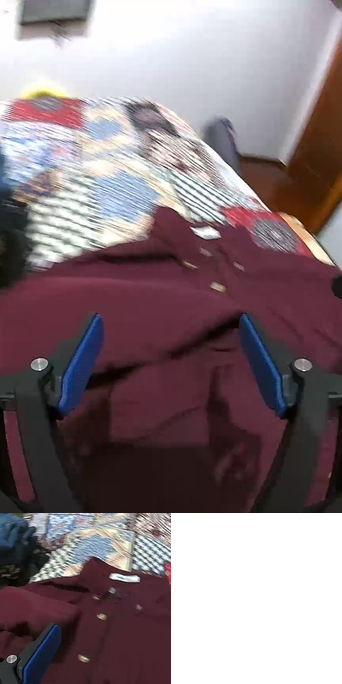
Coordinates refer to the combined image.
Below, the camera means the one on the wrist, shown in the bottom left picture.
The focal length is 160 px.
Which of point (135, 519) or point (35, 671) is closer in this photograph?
point (35, 671)

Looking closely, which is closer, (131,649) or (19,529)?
(131,649)

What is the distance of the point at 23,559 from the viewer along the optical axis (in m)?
0.456

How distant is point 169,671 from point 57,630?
0.186 metres

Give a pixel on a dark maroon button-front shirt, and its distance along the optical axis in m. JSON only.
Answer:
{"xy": [131, 642], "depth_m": 0.246}

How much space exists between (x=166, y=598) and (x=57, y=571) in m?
0.285

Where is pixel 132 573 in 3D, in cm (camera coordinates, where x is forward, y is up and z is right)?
(35.9, 6.0, 11.0)

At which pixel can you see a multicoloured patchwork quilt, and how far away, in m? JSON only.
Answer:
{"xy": [105, 532], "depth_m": 0.471}

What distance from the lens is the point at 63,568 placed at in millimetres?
429

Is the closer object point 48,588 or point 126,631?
point 126,631

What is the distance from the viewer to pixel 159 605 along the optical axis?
0.959 feet

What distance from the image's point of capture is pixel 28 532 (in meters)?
0.449

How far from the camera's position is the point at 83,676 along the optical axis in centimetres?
20.1

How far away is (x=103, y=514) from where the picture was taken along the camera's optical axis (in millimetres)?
660

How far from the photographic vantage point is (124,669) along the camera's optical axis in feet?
0.694

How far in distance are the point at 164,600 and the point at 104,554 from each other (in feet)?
0.673

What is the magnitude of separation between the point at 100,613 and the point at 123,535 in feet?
0.982

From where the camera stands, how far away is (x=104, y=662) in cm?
22.1

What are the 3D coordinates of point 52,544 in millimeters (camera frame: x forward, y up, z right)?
(582, 202, -137)
